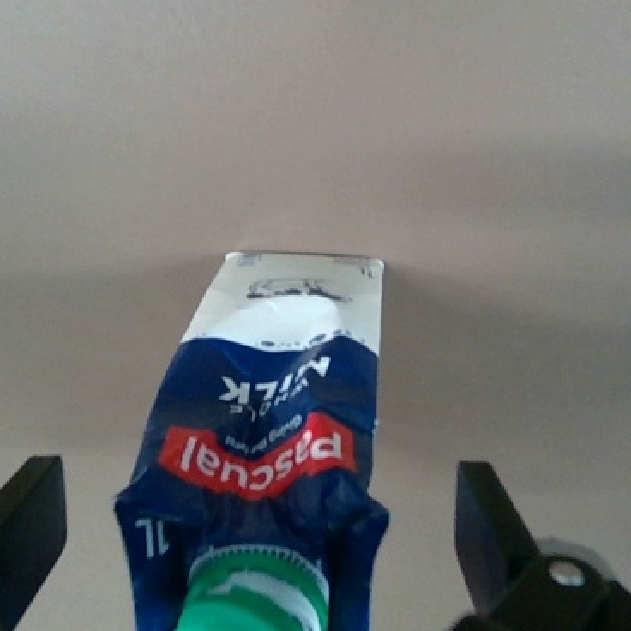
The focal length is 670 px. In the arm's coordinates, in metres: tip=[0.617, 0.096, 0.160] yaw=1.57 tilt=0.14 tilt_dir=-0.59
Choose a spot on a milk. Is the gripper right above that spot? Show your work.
Milk: at (264, 491)
Where the gripper would land: (267, 477)
Offset right in the image ≈ 0.000 m
Offset up in the image ≈ 0.001 m
Image right, in the arm's axes = (cos(yaw), sin(yaw)) = (cos(1.57), sin(1.57)) = (0.001, 1.000)
Image up, in the arm's axes = (-sin(yaw), cos(yaw)) = (-1.000, 0.001)
Move = offset right × image right + offset up × image up = 0.000 × (0.001, 1.000) + 0.001 × (-1.000, 0.001) = (-0.001, 0.000) m
Goal = tip + move = (0.617, 0.096) + (-0.001, 0.000) = (0.616, 0.096) m
Distance to move = √((-0.001)² + 0.000²) = 0.001 m
Lined up (within 0.02 m)? 0.001 < 0.02, so yes
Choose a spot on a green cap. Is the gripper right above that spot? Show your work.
Green cap: at (252, 611)
Where the gripper would land: (267, 477)
Offset right in the image ≈ 0.001 m
Offset up in the image ≈ -0.009 m
Image right, in the arm's axes = (cos(yaw), sin(yaw)) = (cos(1.57), sin(1.57)) = (0.001, 1.000)
Image up, in the arm's axes = (-sin(yaw), cos(yaw)) = (-1.000, 0.001)
Move = offset right × image right + offset up × image up = 0.001 × (0.001, 1.000) + (-0.009) × (-1.000, 0.001) = (0.009, 0.001) m
Goal = tip + move = (0.617, 0.096) + (0.009, 0.001) = (0.626, 0.097) m
Distance to move = √(0.009² + 0.001²) = 0.009 m
Lined up (within 0.02 m)? 0.009 < 0.02, so yes
